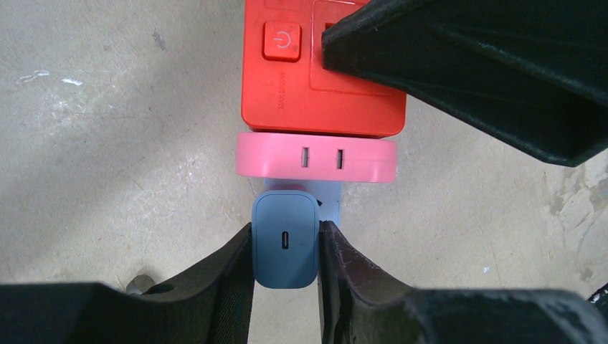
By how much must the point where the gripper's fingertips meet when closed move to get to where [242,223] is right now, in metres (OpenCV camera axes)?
(-0.036, 0.008, 0.057)

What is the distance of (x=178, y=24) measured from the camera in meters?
0.18

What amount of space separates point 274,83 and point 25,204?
0.18 m

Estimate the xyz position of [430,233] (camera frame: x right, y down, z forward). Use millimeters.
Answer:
(93, 45, 235)

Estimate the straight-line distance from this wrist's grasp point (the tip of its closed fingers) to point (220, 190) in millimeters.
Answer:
71

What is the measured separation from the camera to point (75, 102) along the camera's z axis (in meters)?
0.17

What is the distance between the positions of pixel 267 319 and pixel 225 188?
101mm

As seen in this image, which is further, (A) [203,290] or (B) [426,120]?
(B) [426,120]

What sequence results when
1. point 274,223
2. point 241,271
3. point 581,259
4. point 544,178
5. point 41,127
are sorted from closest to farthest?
point 241,271, point 274,223, point 41,127, point 544,178, point 581,259

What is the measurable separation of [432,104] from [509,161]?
184mm

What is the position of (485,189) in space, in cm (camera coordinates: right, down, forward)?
(13.7, 1.2, 23.8)

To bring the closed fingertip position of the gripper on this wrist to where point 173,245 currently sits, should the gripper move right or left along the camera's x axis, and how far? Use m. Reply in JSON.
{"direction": "left", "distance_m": 0.080}

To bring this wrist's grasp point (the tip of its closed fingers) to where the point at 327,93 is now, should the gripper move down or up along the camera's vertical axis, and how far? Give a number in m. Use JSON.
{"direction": "up", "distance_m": 0.051}

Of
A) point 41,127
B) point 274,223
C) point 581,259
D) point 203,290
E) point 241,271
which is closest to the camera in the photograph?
point 203,290

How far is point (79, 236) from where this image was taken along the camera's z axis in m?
0.19

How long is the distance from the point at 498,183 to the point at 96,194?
0.28 meters

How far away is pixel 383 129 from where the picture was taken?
0.11 metres

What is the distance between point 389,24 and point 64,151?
191 millimetres

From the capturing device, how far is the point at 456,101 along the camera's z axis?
0.09 m

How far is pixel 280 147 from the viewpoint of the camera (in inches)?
4.06

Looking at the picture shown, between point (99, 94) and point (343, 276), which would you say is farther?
point (99, 94)

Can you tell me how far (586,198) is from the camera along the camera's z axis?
259mm

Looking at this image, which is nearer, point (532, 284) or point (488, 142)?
point (488, 142)

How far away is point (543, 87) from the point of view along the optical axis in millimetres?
82

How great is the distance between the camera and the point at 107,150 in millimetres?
181

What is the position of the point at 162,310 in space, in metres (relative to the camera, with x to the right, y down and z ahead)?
(-0.022, 0.020, 0.045)

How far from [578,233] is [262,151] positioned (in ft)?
0.99
